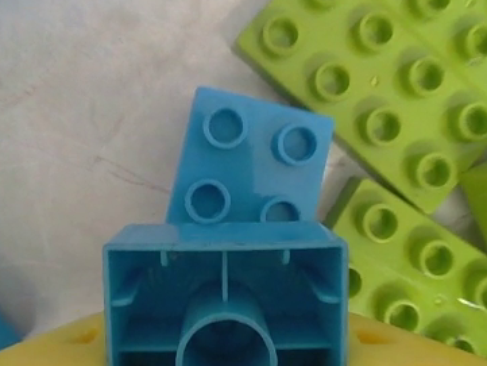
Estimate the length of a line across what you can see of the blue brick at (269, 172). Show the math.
Actual size ≈ 3.0 cm
Edge pixels: (182, 153), (320, 183)
Size in the image = √((320 − 182)² + (183 − 153)²) = 141 px
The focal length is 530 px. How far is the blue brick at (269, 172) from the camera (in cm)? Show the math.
Distance = focal length × actual size ÷ size in the image = 530 × 3.0 ÷ 141 = 11.3 cm
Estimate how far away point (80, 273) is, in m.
0.130
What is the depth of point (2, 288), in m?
0.128
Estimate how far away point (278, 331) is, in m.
0.076
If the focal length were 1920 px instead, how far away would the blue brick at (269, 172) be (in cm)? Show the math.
Distance = focal length × actual size ÷ size in the image = 1920 × 3.0 ÷ 141 = 40.9 cm
